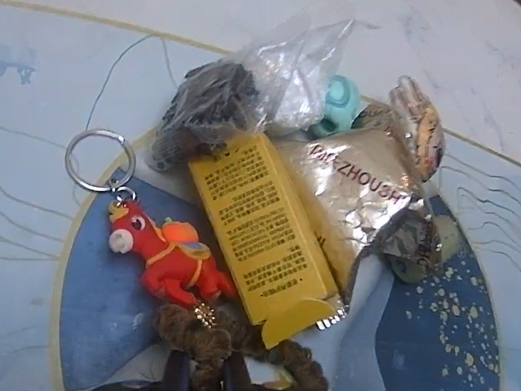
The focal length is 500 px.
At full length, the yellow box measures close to 2.9 in.
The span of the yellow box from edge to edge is 1.3 in.
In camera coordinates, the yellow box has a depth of 7.0 in.
